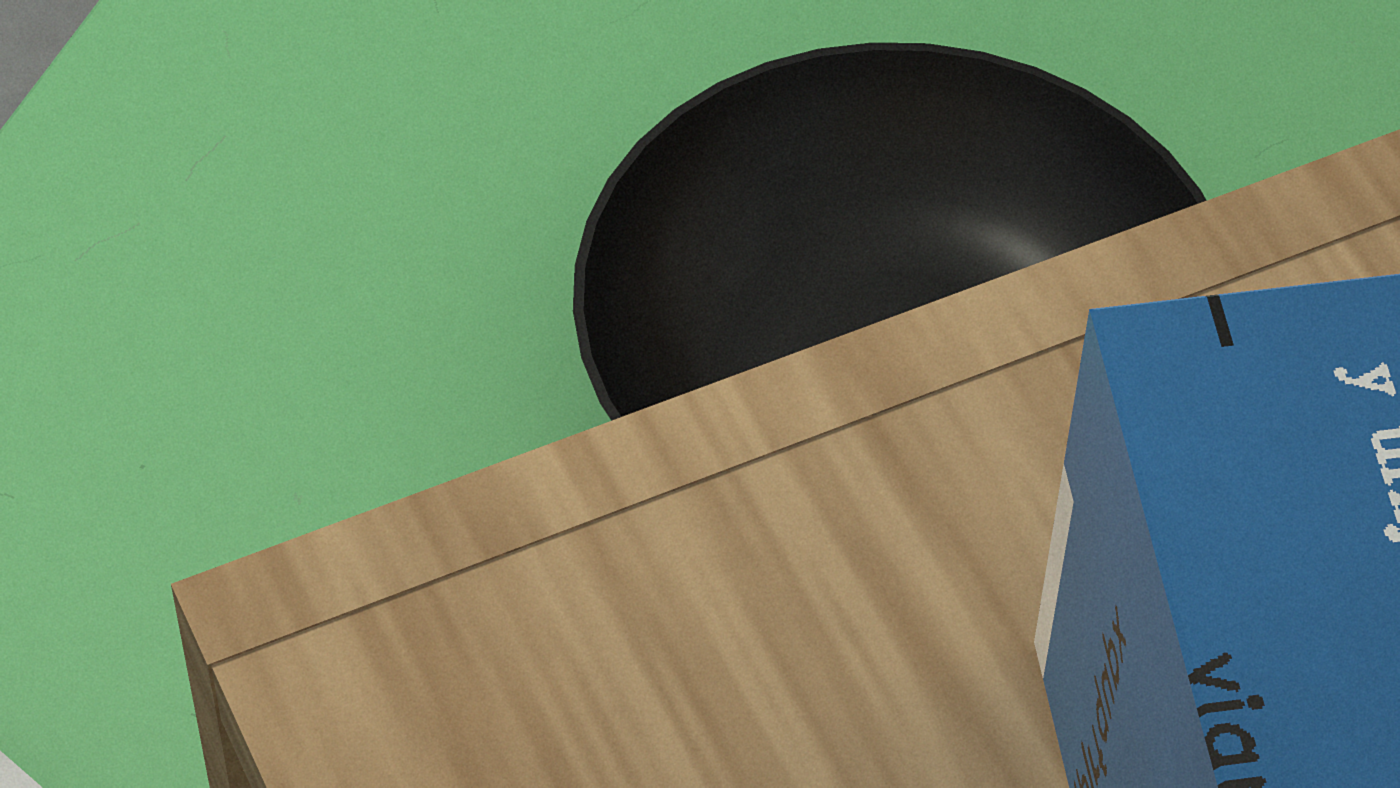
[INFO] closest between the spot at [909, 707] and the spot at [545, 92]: the spot at [909, 707]
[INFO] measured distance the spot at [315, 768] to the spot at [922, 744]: 8.2 cm
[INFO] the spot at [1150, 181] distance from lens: 104.3 cm
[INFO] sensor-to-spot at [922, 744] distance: 49.6 cm
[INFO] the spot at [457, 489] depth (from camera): 51.9 cm
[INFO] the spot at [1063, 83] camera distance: 105.4 cm
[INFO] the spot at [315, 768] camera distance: 49.2 cm
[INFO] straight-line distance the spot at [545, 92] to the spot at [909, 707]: 62.5 cm
